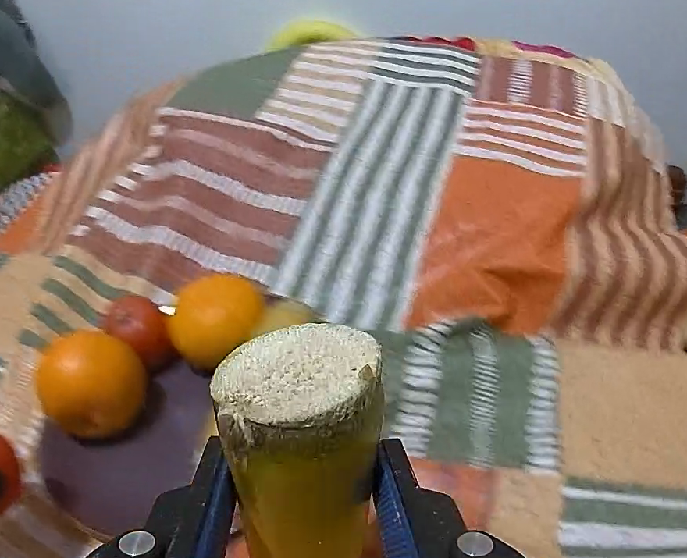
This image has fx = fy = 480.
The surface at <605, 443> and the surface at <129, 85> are 1.495 meters apart.
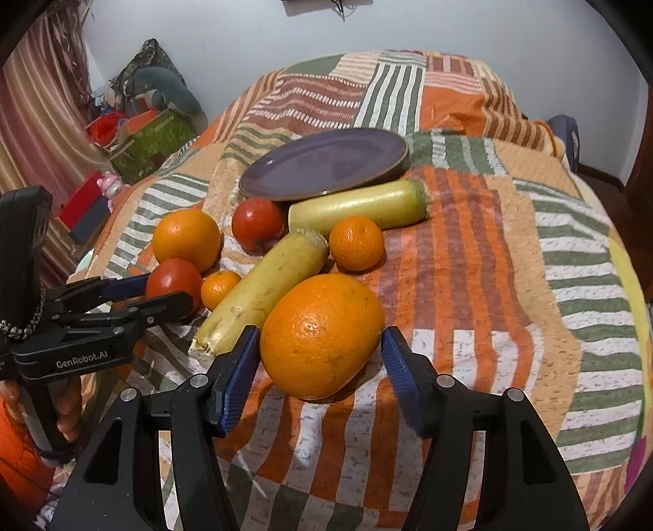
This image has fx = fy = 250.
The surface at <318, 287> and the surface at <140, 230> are 0.336 meters apart.
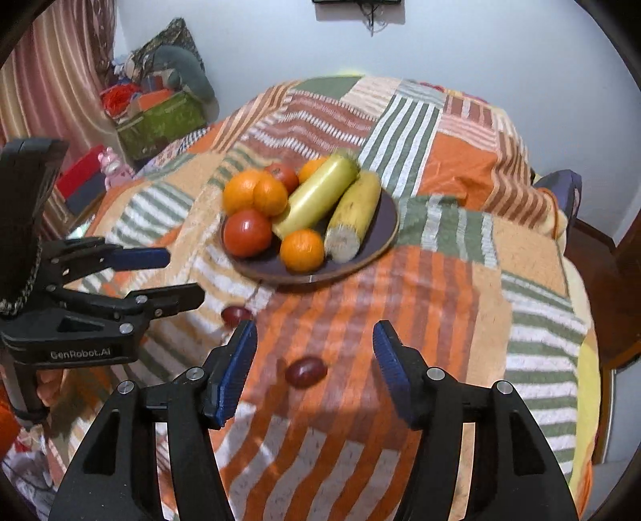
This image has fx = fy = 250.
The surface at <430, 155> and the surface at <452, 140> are 0.072 meters apart.
